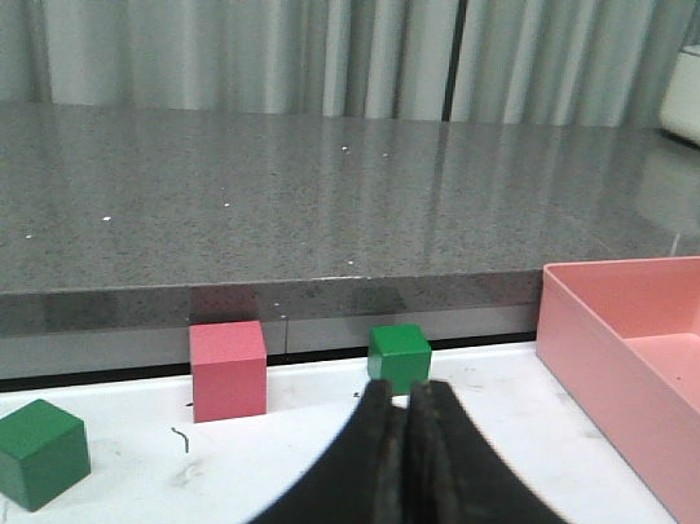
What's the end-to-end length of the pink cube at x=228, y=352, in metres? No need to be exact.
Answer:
around 0.08 m
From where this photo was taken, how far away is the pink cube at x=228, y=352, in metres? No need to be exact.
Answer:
around 0.53 m
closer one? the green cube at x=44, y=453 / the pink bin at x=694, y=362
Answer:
the green cube
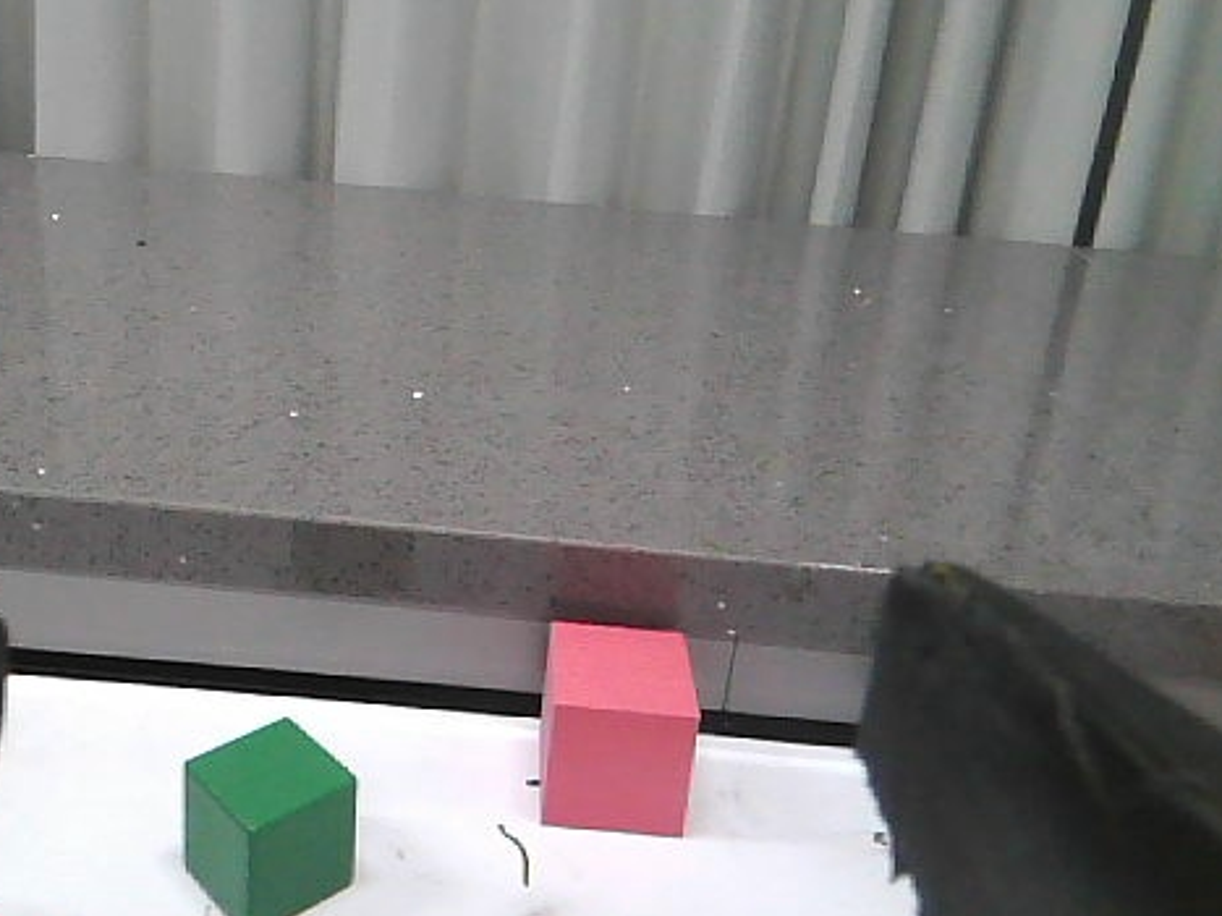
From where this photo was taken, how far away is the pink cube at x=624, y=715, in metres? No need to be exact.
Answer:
around 0.52 m
